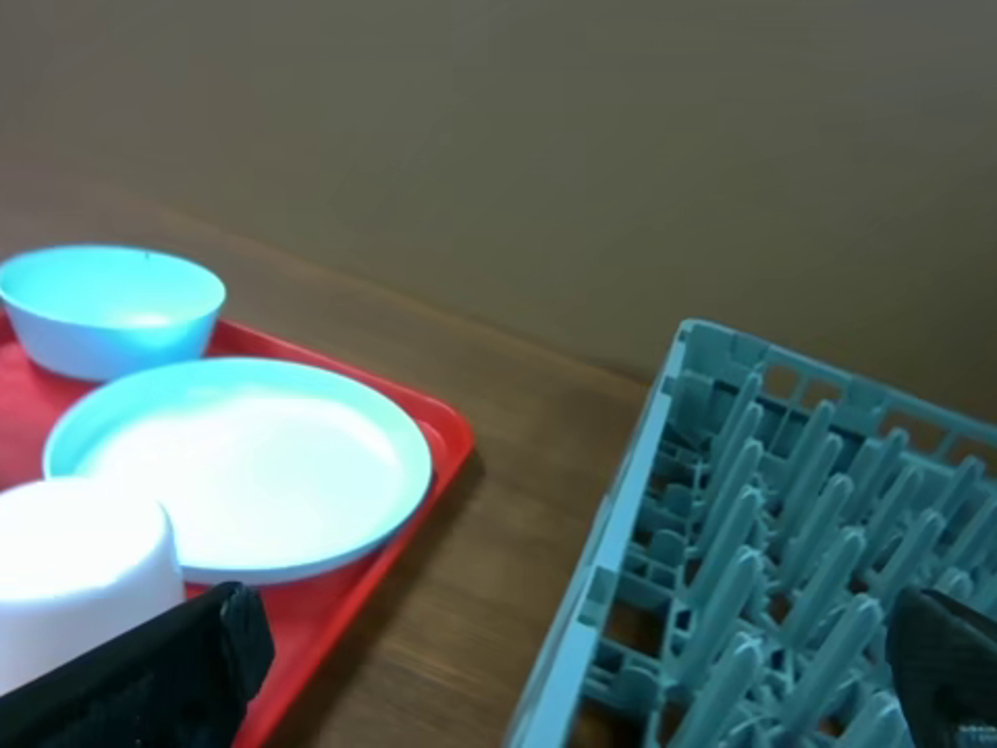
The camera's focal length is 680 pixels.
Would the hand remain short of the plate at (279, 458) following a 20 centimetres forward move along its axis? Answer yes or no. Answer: yes
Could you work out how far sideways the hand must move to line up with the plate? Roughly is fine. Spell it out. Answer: seventeen centimetres to the left
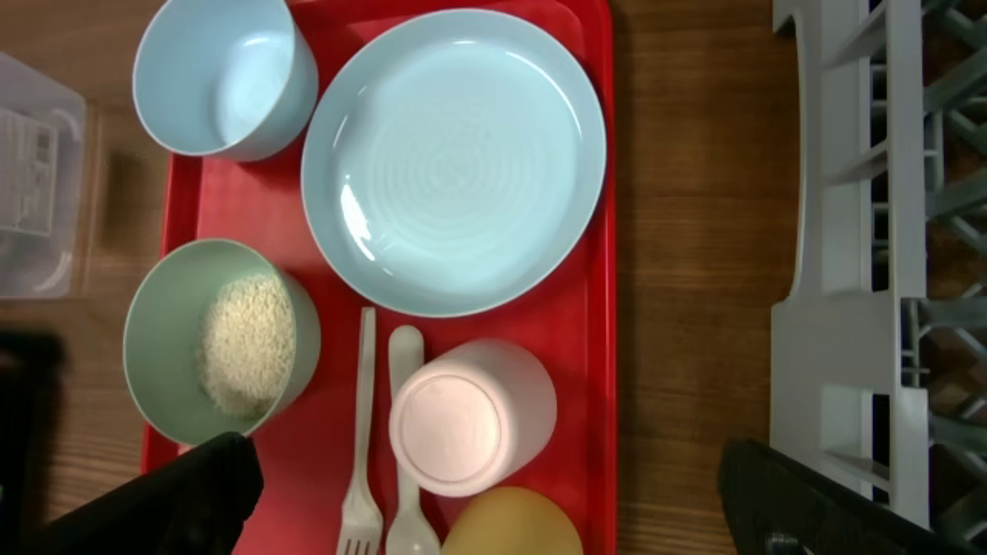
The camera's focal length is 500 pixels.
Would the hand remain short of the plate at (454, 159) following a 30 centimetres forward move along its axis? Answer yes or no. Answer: no
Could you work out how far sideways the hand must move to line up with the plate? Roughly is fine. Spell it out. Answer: two centimetres to the left
